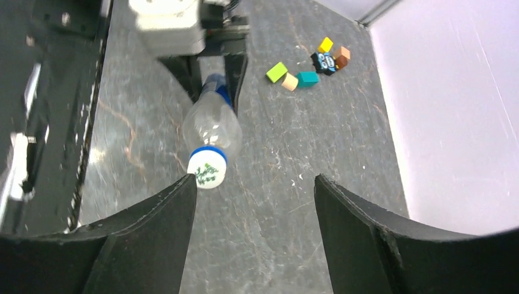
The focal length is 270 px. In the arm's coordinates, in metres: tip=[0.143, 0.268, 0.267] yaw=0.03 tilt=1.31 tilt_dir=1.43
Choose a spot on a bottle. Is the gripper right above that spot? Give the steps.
Bottle: pixel (211, 128)
Where the gripper would land: (154, 219)
Error right in the image: about 0.002 m
Error up in the image: about 0.062 m
Image right, in the arm's axes = (cos(yaw), sin(yaw)) = (cos(0.03), sin(0.03)) = (1.000, 0.030)
Image up, in the arm's axes = (-sin(yaw), cos(yaw)) = (-0.030, 1.000)
Move = error right * image right + error up * image up = 0.002 * (1.000, 0.030) + 0.062 * (-0.030, 1.000) = (0.000, 0.062) m
Target = tip + move = (0.143, 0.268) + (0.000, 0.062) = (0.143, 0.330) m
Length of the move = sqrt(0.000^2 + 0.062^2) = 0.062 m
Lined up (within 0.02 m)? 0.062 >= 0.02, so no
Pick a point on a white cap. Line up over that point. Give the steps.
White cap: pixel (208, 159)
Where the gripper would land: (154, 219)
Error right in the image: about -0.006 m (as if seen from straight overhead; perspective puts the point's pixel right of the landing spot)
Error up in the image: about 0.026 m
Image right, in the arm's axes = (cos(yaw), sin(yaw)) = (cos(0.03), sin(0.03)) = (1.000, 0.030)
Image up, in the arm's axes = (-sin(yaw), cos(yaw)) = (-0.030, 1.000)
Move = error right * image right + error up * image up = -0.006 * (1.000, 0.030) + 0.026 * (-0.030, 1.000) = (-0.007, 0.026) m
Target = tip + move = (0.143, 0.268) + (-0.007, 0.026) = (0.136, 0.294) m
Length of the move = sqrt((-0.007)^2 + 0.026^2) = 0.027 m
Lined up before the move (within 0.02 m)? 0.027 >= 0.02, so no
